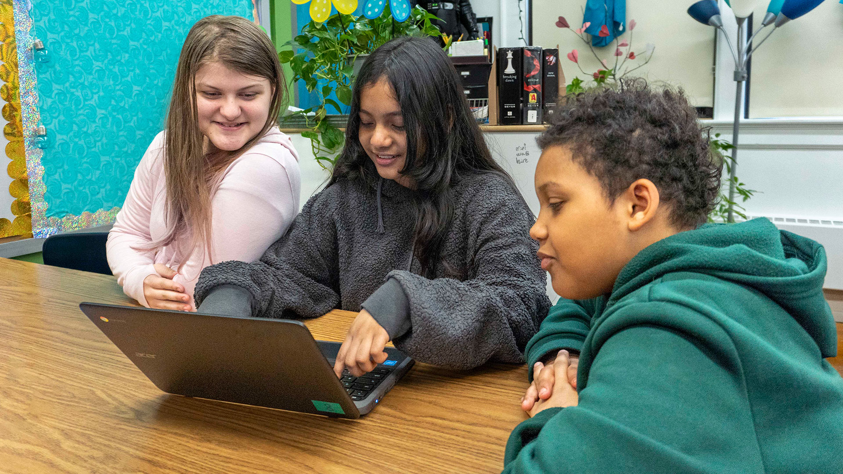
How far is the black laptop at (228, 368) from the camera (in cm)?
65.3
